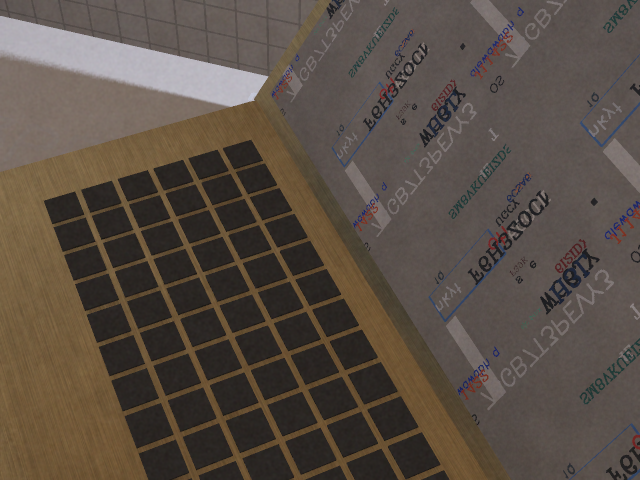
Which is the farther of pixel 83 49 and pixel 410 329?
pixel 83 49

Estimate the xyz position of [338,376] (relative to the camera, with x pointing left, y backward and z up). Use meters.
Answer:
(-0.008, -0.434, -0.060)

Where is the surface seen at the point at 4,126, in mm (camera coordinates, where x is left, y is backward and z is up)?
(173, -547, 62)

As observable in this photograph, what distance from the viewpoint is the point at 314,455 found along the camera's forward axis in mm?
408

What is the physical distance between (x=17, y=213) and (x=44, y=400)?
0.110 meters

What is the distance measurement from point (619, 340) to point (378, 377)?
0.361 ft

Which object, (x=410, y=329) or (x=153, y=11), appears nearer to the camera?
(x=410, y=329)

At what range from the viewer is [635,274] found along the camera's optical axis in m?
0.366

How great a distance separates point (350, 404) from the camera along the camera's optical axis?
1.392ft

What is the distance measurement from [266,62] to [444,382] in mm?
570

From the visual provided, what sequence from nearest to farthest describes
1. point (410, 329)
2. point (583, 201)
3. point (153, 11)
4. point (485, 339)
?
point (583, 201), point (485, 339), point (410, 329), point (153, 11)

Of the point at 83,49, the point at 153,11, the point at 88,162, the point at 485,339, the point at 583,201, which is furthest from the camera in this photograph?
the point at 153,11

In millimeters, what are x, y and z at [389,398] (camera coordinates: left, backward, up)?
(-30, -428, -68)

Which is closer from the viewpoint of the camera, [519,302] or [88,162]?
[519,302]

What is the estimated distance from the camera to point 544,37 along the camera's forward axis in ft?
1.341

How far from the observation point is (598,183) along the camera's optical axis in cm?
38.2

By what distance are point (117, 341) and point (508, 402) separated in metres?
0.172

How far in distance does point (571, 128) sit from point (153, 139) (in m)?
0.229

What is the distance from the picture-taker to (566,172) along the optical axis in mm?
393

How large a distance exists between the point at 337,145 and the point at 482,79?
91mm

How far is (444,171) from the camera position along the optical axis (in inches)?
17.34

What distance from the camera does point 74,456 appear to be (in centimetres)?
40.6

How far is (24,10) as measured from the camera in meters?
0.984
